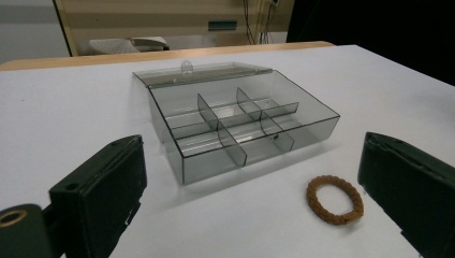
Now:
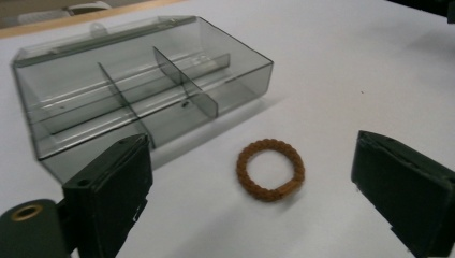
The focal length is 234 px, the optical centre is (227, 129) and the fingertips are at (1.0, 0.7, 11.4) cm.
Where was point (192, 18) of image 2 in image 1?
[269, 70]
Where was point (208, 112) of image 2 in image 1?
[281, 146]
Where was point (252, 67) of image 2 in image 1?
[320, 117]
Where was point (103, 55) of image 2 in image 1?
[200, 88]
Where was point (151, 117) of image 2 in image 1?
[245, 144]
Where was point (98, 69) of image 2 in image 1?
[195, 98]
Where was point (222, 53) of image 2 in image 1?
[292, 101]
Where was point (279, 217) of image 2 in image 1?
[343, 239]
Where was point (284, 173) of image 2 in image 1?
[345, 205]
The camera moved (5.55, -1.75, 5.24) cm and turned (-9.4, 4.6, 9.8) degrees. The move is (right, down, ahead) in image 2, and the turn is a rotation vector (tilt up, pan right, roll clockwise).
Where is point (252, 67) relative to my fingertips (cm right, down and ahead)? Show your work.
Same point in image 1: (320, 117)
Lens distortion: small
Without the rotation = (320, 117) rotated by (9.4, -4.6, -9.8) degrees = (294, 65)
Disparity in x = 294 − 252 = 42 px
Pixels from centre = 294 − 227 = 67 px
Depth = (focal length × move right − pixels from centre × move ahead) ÷ disparity = (234 × 5.55 − 67 × 5.24) ÷ 42 = (1298.7 − 351.08) ÷ 42 = 947.62 ÷ 42 = 22.6 cm
Right of the camera = (x − centre x) × depth ÷ focal length = (252 − 227) × 22.6 ÷ 234 = 2.4 cm
Down from the camera = (y − centre y) × depth ÷ focal length = (67 − 129) × 22.6 ÷ 234 = -6.0 cm
Offset = (right, down, depth) − fingertips = (2.4, -6.0, 22.6) − (1.0, 0.7, 11.4) = (1.4, -6.7, 11.2) cm
Would closing now pinch that exact spot? no
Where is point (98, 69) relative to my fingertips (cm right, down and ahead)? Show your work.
Same point in image 1: (195, 98)
Lens distortion: small
Without the rotation = (195, 98) rotated by (9.4, -4.6, -9.8) degrees = (166, 65)
Disparity in x = 166 − 98 = 68 px
Pixels from centre = 166 − 227 = -61 px
Depth = (focal length × move right − pixels from centre × move ahead) ÷ disparity = (234 × 5.55 − (-61) × 5.24) ÷ 68 = (1298.7 − (-319.64)) ÷ 68 = 1618.34 ÷ 68 = 23.8 cm
Right of the camera ≈ -13.3 cm
Down from the camera ≈ -6.1 cm
Offset = (right, down, depth) − fingertips = (-13.3, -6.1, 23.8) − (1.0, 0.7, 11.4) = (-14.3, -6.8, 12.4) cm
Would closing now pinch that exact spot? no
